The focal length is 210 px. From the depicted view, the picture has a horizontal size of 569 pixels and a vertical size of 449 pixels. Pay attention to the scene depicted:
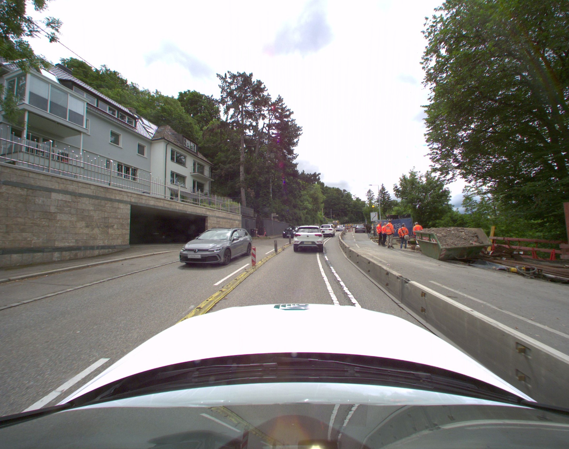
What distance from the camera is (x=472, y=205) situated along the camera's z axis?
16557 mm

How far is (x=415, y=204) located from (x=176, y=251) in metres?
25.3

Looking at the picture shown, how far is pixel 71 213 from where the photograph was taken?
8584mm

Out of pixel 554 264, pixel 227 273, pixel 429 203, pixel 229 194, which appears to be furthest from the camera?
pixel 229 194

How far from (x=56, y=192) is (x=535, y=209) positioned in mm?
20018

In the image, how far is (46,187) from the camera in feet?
25.8

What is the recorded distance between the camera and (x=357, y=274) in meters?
6.78

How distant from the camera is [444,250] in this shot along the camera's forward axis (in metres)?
9.20

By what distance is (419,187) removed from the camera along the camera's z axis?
2546cm

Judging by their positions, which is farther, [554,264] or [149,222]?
[149,222]

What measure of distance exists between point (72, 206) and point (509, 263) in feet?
55.3

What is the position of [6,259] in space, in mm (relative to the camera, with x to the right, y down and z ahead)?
(-9033, 1146, 6830)

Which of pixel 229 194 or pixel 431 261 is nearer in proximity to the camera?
pixel 431 261

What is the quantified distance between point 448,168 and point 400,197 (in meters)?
9.44

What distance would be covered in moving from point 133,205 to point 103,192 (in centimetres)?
189

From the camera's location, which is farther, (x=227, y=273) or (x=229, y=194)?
(x=229, y=194)

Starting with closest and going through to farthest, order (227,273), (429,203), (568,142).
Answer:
(227,273) < (568,142) < (429,203)

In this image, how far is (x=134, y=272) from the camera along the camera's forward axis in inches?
273

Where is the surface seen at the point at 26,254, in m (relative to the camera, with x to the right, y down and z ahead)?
(-8.91, 1.06, 7.25)

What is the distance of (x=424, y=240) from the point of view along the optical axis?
11058 mm

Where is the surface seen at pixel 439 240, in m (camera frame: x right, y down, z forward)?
(6.72, 0.78, 9.50)

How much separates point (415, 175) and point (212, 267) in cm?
2766

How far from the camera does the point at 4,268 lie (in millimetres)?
6570
